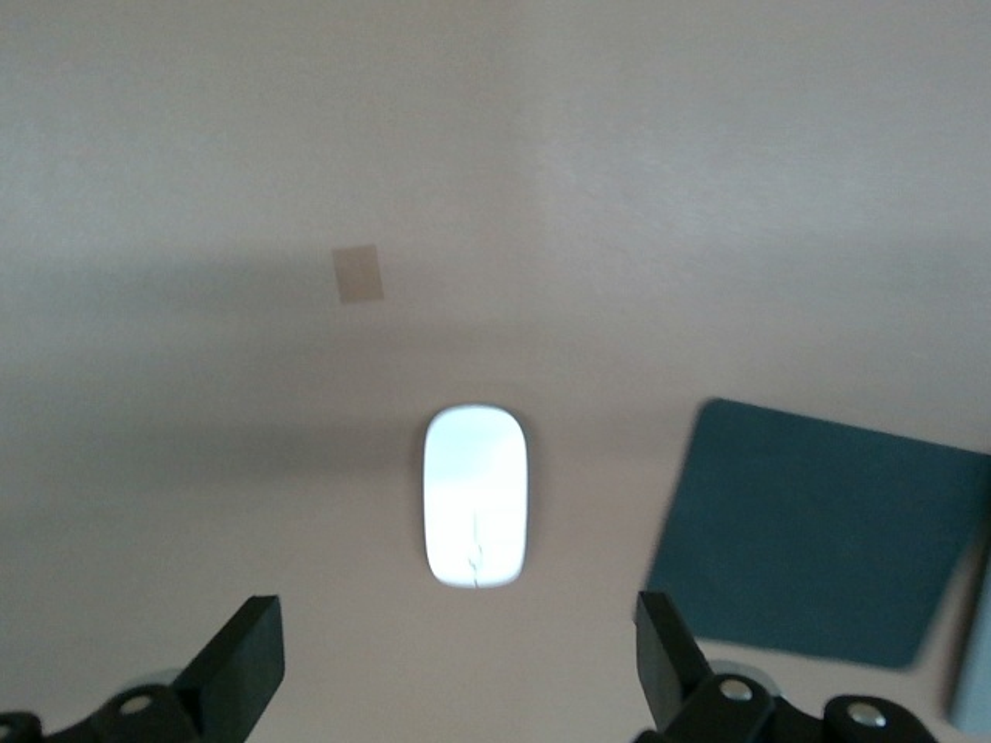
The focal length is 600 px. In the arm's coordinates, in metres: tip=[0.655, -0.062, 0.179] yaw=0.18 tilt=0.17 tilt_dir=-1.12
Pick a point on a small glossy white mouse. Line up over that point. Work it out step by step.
Small glossy white mouse: at (476, 445)
Going straight down, the gripper lands at: (466, 404)
Error right in the image ≈ 0.004 m
Error up in the image ≈ -0.022 m
Image right, in the arm's axes = (cos(yaw), sin(yaw)) = (cos(0.18), sin(0.18)) = (0.984, 0.179)
Image up, in the arm's axes = (-sin(yaw), cos(yaw)) = (-0.179, 0.984)
Move = error right · image right + error up · image up = 0.004 · (0.984, 0.179) + (-0.022) · (-0.179, 0.984) = (0.008, -0.021) m
New position = tip + move = (0.655, -0.062) + (0.008, -0.021) = (0.663, -0.083) m
Length of the move = √(0.008² + (-0.021)²) = 0.022 m
Already lined up (within 0.02 m)? 0.022 ≥ 0.02, so no
